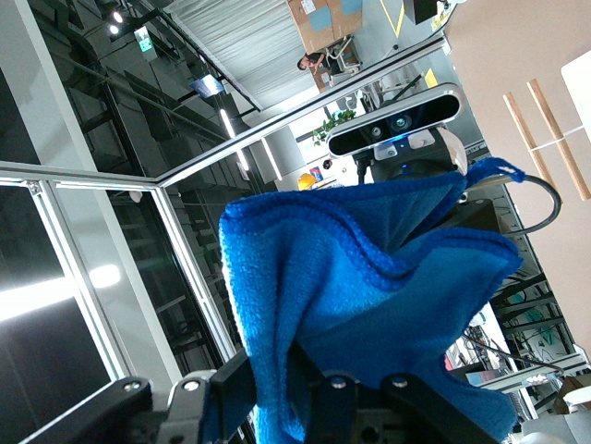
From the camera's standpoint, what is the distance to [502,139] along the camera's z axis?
40.52 inches

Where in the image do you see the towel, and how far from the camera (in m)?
[369, 278], 0.114 m

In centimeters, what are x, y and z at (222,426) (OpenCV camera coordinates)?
(-1.9, 5.1, 8.9)

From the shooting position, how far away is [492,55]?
909mm

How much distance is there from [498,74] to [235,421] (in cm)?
107.5

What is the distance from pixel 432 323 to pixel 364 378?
1.32 inches

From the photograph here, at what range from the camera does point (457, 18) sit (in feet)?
3.310

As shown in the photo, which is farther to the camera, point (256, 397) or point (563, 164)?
point (563, 164)

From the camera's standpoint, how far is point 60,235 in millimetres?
846

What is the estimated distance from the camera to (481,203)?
8.18 inches

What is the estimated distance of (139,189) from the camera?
50.56 inches

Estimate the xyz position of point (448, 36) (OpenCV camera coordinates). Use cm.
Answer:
(47.3, -58.6, 111.2)

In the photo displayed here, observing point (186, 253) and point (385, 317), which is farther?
point (186, 253)

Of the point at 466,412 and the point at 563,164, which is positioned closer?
the point at 466,412

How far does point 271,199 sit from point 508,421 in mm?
115

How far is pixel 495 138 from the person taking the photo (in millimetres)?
1073

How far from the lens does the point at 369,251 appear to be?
113 millimetres

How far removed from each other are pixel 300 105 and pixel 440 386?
1170 mm
